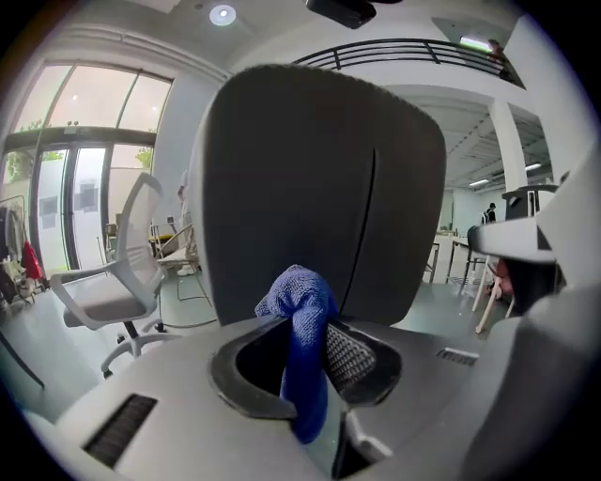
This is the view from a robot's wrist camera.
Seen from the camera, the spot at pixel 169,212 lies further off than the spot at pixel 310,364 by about 2.3 m.
